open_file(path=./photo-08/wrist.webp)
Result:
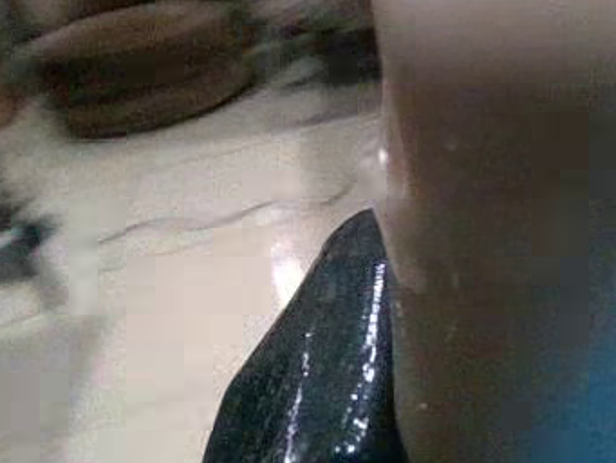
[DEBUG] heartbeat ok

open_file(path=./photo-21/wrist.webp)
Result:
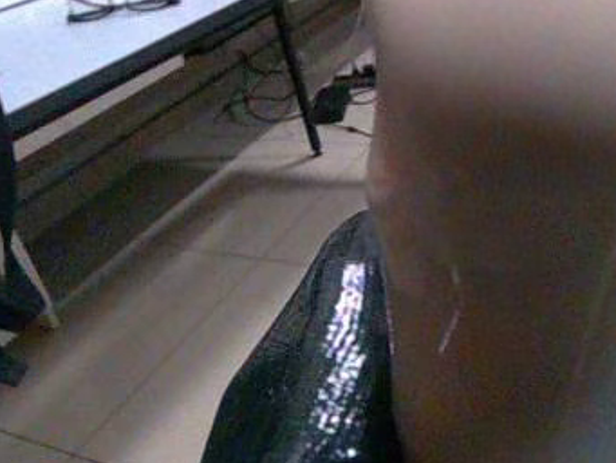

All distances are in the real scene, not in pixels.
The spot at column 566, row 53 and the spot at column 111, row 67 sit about 65.0 cm from each other.
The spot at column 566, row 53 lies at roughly 5.0 cm from the camera.
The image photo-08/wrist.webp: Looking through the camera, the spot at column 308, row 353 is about 6.5 cm away.
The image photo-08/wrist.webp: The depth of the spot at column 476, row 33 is 4.7 cm.
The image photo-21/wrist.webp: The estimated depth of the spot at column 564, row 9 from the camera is 5.0 cm.
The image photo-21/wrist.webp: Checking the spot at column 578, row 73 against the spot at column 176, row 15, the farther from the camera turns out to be the spot at column 176, row 15.
